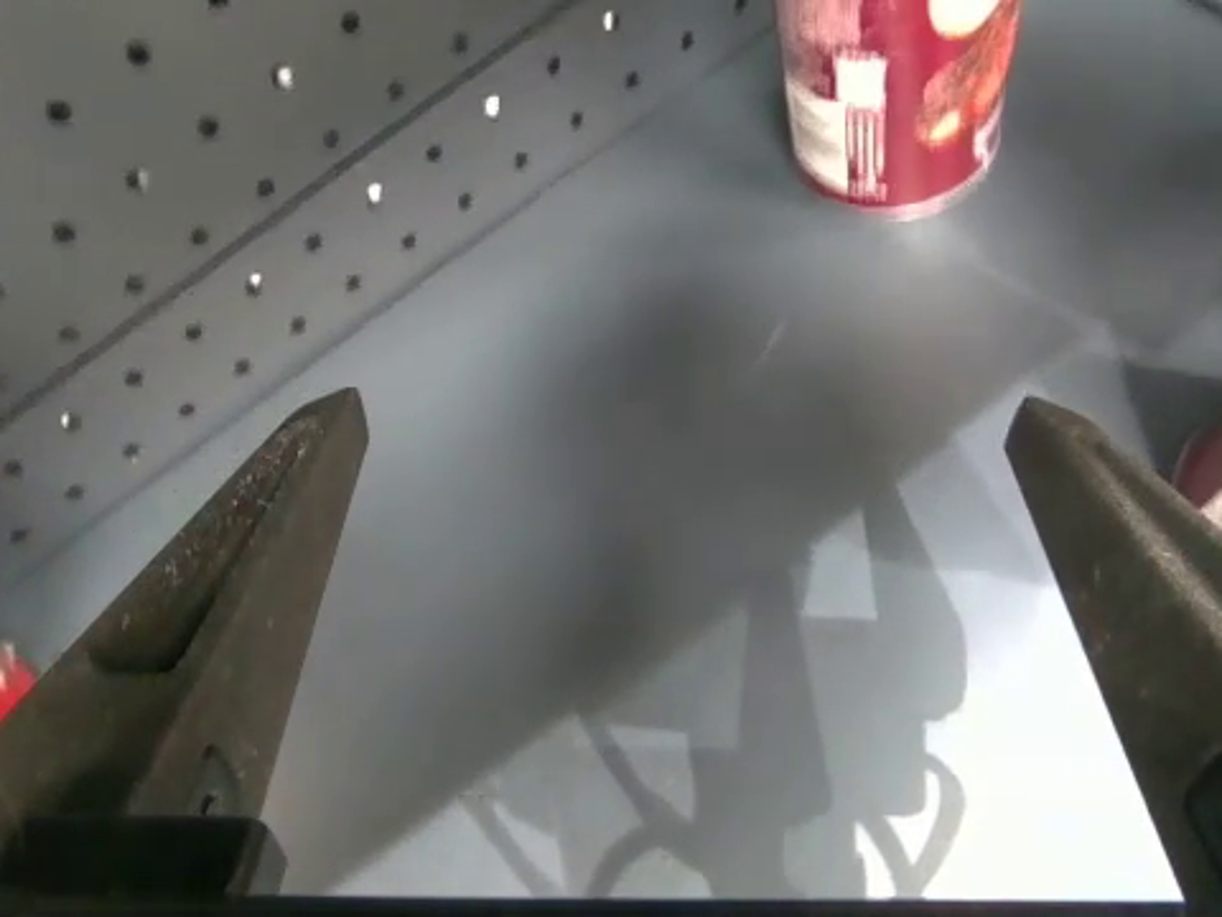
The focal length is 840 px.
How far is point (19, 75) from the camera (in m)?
0.197
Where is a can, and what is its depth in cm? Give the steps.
Position in the image: (894, 62)
Endpoints: (787, 109), (1001, 109)
Size in the image = 1001 − 787 = 214 px
Physical size ≈ 6.1 cm
Distance from the camera = focal length × physical size ÷ size in the image = 840 × 6.1 ÷ 214 = 23.9 cm
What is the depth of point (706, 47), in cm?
30.5
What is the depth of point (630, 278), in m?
0.284
